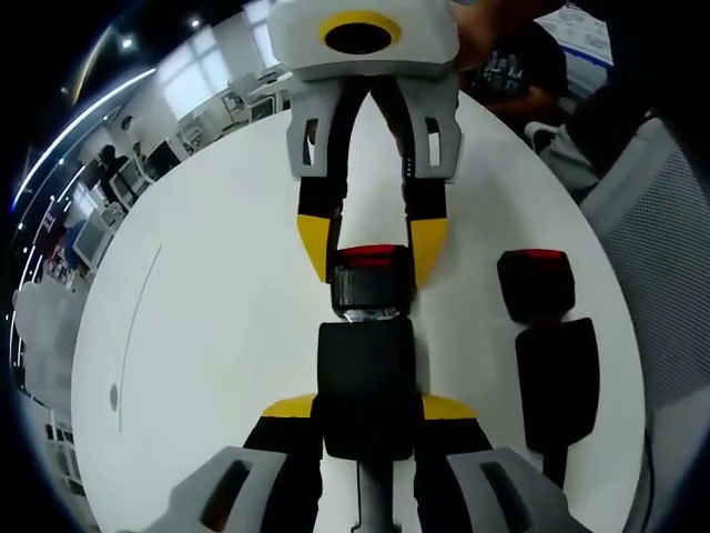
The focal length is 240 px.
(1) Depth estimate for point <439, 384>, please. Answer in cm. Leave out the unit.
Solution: 12.3
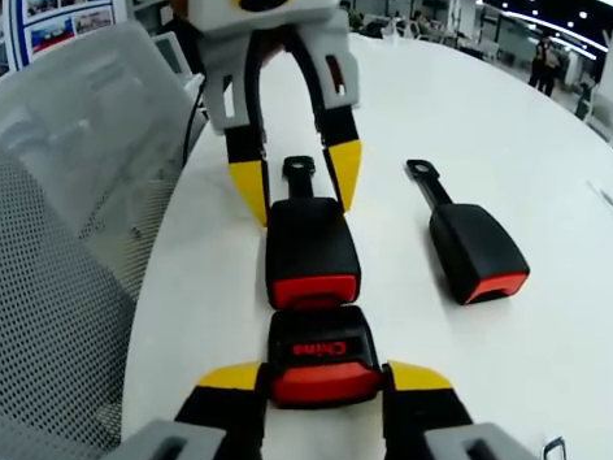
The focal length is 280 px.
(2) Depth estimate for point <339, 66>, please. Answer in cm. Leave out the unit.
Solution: 14.2
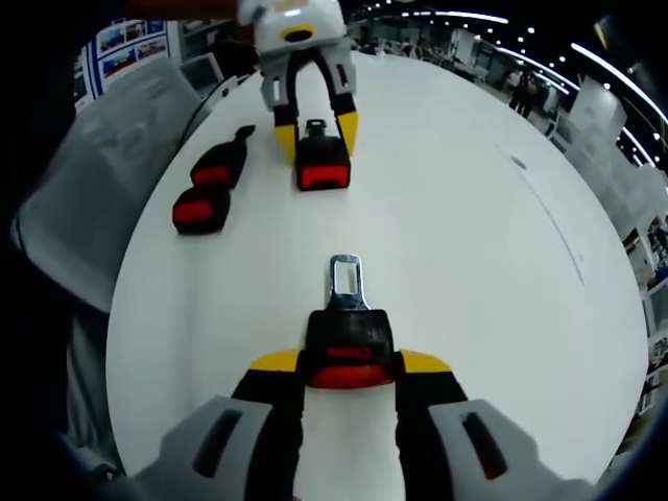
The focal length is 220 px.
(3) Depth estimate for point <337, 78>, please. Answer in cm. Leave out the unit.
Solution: 16.2
